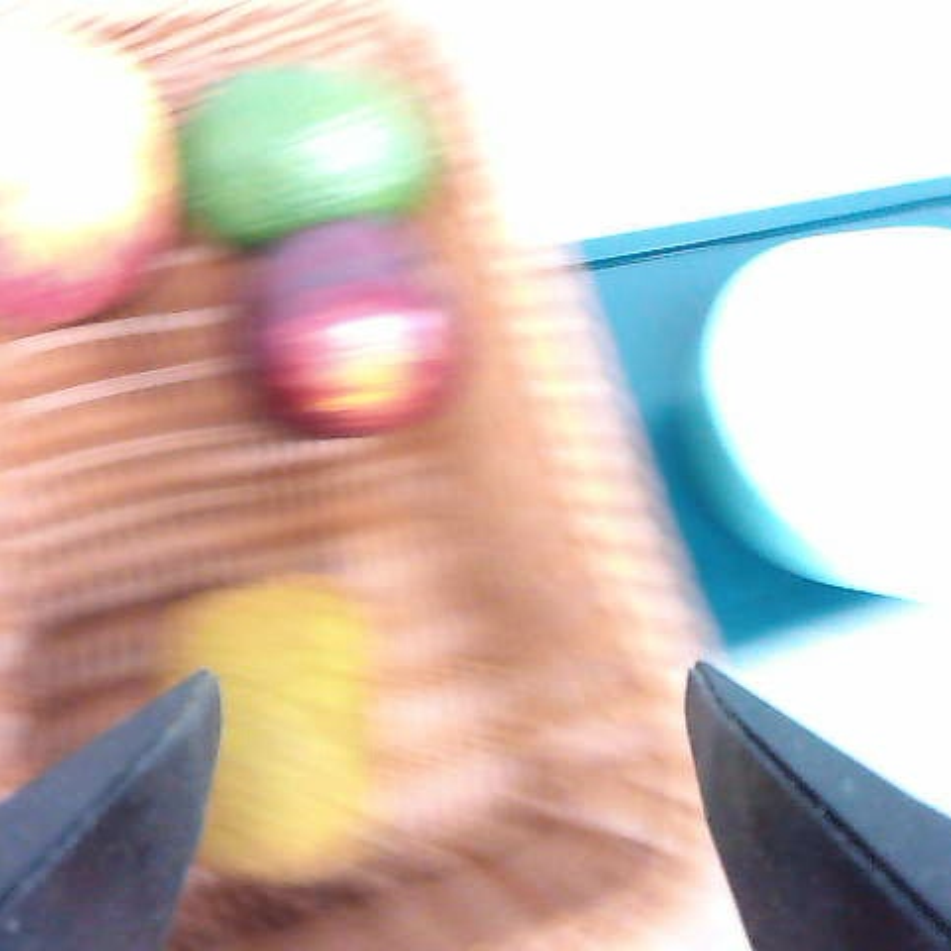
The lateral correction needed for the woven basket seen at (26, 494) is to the left.
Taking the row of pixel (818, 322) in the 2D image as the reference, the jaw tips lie below it.
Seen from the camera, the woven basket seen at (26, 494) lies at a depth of 26 cm.
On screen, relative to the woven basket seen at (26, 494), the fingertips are lower.
